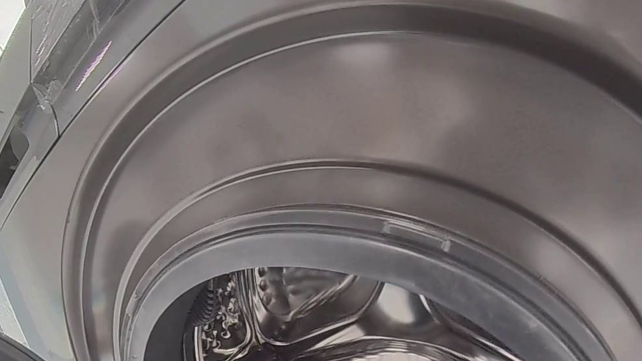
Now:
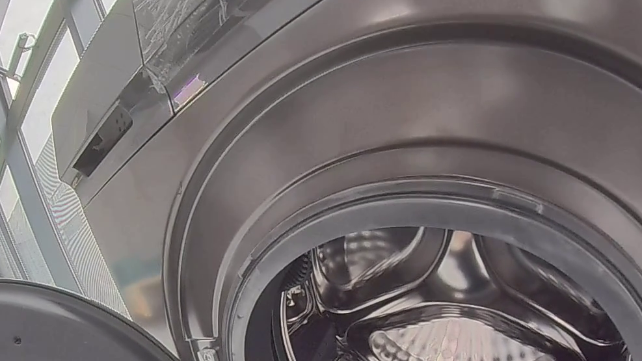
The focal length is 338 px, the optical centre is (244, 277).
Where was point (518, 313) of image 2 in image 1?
[465, 348]
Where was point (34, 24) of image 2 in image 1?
[2, 35]
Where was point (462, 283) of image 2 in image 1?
[405, 317]
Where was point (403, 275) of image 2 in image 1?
[344, 307]
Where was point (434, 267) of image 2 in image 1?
[373, 300]
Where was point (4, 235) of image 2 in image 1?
out of view
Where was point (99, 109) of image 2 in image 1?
[2, 129]
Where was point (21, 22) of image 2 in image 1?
out of view
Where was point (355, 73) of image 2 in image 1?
[222, 81]
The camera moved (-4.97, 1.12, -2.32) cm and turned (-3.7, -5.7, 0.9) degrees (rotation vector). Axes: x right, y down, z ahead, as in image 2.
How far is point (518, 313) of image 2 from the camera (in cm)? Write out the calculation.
Same point in image 1: (465, 348)
Lens distortion: too large to triangulate
Depth ≈ 36.5 cm
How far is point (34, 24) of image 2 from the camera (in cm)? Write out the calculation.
Same point in image 1: (2, 35)
Lens distortion: too large to triangulate
Depth ≈ 153.9 cm
